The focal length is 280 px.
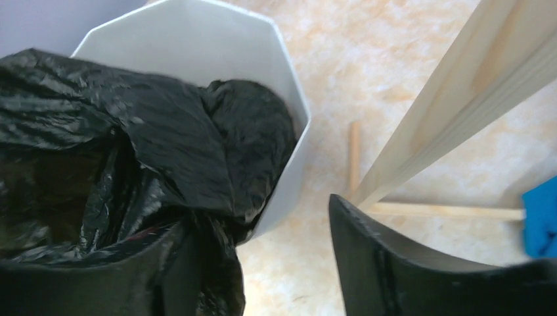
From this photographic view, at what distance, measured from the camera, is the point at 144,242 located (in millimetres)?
83

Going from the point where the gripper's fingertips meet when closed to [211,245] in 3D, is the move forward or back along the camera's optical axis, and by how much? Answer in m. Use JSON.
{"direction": "back", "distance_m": 0.025}

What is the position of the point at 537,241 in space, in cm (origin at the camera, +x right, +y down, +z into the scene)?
(33.5, 10.5, 36.3)

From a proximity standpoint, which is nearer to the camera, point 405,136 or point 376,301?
point 376,301

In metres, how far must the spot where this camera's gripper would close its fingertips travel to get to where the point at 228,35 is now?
0.173

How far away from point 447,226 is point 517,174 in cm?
13.2

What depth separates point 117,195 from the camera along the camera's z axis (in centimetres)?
13.7

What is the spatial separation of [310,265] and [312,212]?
8.0 centimetres

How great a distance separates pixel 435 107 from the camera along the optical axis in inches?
3.82

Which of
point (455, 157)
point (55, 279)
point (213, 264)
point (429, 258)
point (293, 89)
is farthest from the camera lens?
point (455, 157)

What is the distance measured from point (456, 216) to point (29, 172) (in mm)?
451

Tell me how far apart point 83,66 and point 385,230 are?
0.527 feet

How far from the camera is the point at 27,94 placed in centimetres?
14.4

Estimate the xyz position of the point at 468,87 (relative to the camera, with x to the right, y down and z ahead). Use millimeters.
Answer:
(51, -19, 75)

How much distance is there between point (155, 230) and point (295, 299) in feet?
1.271

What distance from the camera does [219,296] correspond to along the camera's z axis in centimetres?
12.8

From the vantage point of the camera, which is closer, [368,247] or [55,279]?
[55,279]

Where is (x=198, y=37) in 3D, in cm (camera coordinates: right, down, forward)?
(-7.6, -11.5, 26.7)

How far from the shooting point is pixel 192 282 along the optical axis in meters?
0.110

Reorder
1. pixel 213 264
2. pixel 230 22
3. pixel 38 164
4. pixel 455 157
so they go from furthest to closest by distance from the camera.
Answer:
pixel 455 157, pixel 230 22, pixel 38 164, pixel 213 264

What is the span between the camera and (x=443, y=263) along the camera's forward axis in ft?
0.210

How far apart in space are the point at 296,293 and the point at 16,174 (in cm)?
37.7

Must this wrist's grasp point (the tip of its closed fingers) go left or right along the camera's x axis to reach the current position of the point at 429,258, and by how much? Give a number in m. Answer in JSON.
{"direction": "right", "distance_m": 0.041}

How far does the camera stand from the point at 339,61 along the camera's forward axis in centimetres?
51.4

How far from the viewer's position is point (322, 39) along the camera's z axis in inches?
20.90

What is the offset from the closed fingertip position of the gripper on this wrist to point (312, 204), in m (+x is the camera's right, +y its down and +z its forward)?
(0.059, 0.051, 0.309)

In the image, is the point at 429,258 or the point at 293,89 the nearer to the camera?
the point at 429,258
